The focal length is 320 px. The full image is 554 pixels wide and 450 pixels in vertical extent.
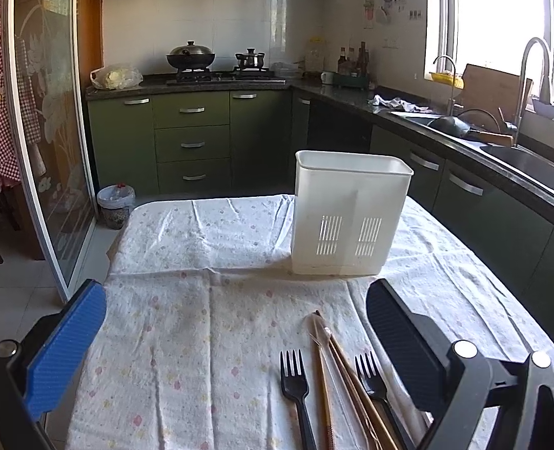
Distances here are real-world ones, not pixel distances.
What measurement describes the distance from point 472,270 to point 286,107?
1.721 m

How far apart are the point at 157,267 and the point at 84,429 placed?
0.257m

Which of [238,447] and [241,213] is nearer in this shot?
[238,447]

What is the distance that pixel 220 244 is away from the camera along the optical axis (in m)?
0.487

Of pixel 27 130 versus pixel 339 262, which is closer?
pixel 339 262

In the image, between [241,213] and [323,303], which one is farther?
[241,213]

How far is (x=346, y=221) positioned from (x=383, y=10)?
1907mm

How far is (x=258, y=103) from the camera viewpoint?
186.7cm

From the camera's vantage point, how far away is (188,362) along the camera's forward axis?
0.296 metres

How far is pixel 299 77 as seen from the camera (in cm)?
225.9

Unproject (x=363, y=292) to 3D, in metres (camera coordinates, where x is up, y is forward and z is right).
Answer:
(-0.091, 0.403, 0.115)

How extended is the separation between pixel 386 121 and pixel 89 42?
1.860m

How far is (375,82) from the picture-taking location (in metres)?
1.889

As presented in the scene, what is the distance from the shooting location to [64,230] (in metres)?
1.223

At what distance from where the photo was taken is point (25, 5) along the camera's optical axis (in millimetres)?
654

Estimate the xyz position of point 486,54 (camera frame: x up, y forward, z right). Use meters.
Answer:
(0.818, 1.178, 1.118)

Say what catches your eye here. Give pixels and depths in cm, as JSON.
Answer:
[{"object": "cloth", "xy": [187, 372], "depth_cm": 28.5}, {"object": "white slotted utensil holder", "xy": [351, 213], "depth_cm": 38.3}, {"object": "cloth-covered worktop", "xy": [197, 321], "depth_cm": 34.7}]

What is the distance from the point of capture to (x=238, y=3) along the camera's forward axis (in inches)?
76.57
